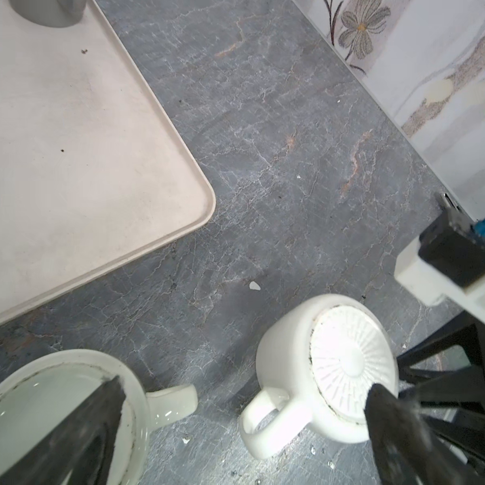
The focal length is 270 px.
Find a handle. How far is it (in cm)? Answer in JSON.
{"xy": [266, 441], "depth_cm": 16.4}
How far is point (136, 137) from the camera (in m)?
0.300
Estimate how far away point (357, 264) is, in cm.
34.3
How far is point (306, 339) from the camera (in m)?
0.185
